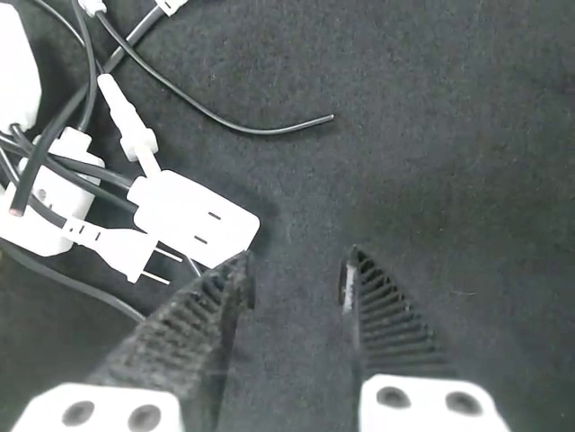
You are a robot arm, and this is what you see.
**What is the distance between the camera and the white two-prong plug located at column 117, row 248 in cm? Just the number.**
18.3

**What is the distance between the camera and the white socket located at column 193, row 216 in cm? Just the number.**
17.6

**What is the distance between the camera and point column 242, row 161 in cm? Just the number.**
19.5

